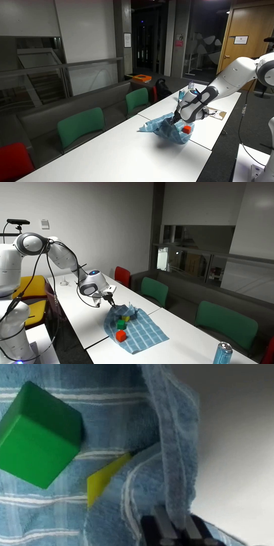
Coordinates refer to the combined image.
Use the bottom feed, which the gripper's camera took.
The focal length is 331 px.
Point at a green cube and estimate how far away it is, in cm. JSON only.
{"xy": [37, 435], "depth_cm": 22.5}
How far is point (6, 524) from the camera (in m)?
0.36
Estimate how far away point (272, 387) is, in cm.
26.3
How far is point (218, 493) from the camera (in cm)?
34.6
